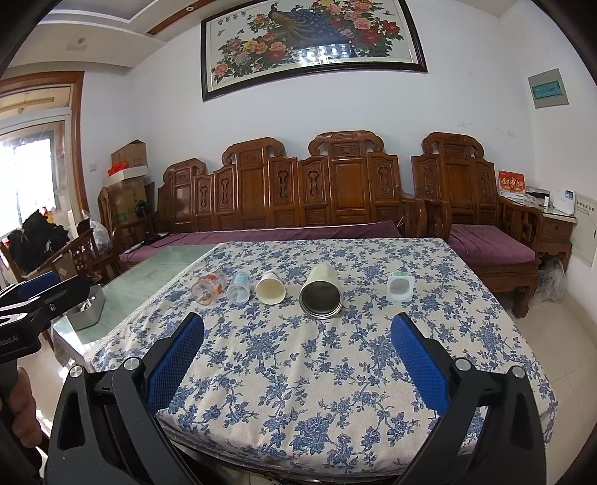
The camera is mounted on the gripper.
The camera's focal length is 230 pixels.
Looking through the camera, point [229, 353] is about 39.9 cm away.
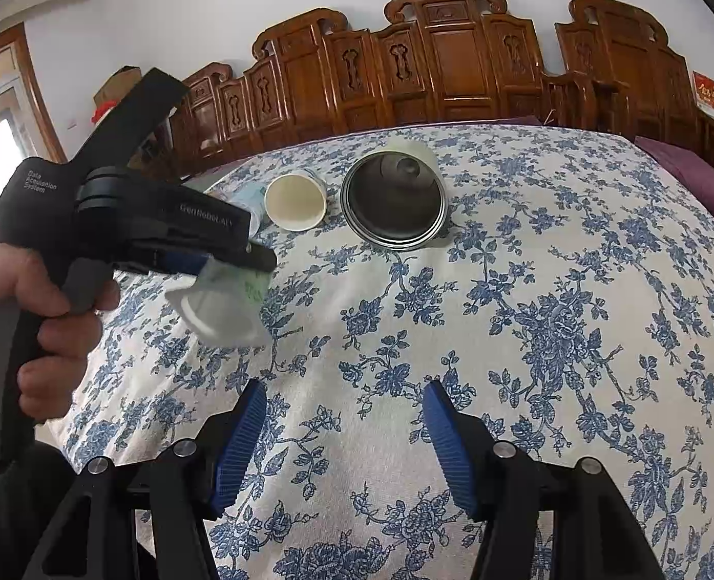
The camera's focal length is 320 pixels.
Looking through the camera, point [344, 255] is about 29.8 cm away.
